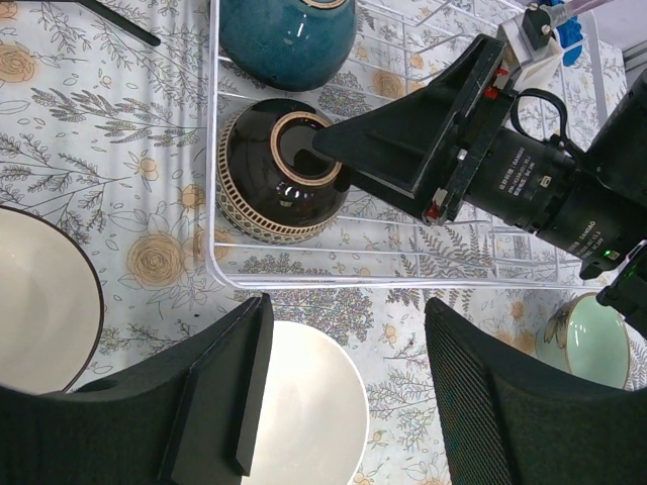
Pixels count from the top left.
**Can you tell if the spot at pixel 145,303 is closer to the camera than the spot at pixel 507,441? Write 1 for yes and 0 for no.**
0

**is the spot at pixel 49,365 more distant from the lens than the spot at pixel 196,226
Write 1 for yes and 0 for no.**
0

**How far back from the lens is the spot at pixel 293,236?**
0.328 m

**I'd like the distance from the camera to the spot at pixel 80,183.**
0.310 m

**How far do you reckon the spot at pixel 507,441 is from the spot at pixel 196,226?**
0.305 m

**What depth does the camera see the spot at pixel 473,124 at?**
0.260 m

